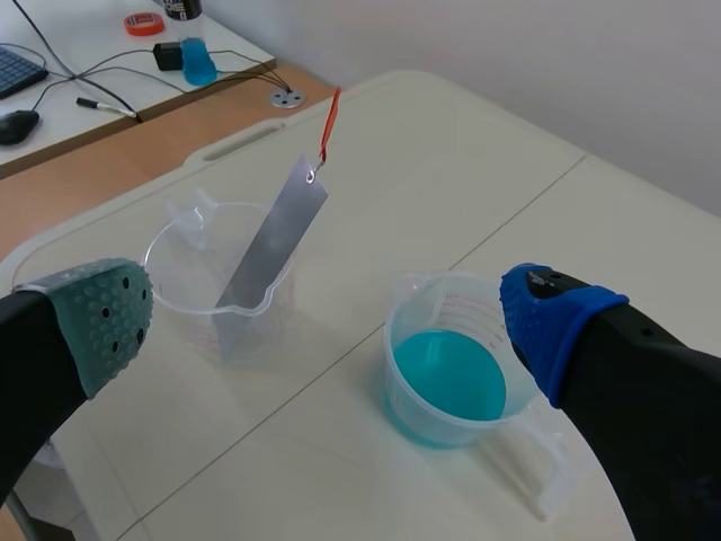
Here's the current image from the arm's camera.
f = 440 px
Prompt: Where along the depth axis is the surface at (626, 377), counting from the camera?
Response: Looks like 7.7 cm.

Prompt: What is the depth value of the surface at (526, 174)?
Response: I'd estimate 45.8 cm.

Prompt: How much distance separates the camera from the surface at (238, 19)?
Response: 107.4 cm or so.

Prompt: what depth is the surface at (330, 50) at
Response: Depth: 89.8 cm.

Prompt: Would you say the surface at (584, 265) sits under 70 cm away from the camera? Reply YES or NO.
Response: YES.

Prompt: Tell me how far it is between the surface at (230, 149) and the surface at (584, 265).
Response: Just about 37.7 cm.

